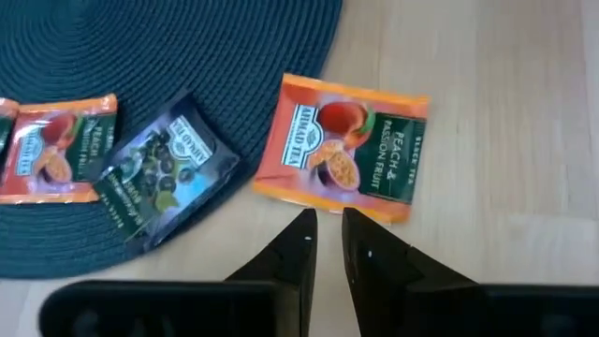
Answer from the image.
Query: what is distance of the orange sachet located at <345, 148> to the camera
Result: Roughly 15.1 centimetres from the viewpoint.
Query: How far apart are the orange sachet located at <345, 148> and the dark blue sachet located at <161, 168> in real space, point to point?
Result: approx 10.0 centimetres
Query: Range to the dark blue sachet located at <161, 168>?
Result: 16.6 centimetres or so.
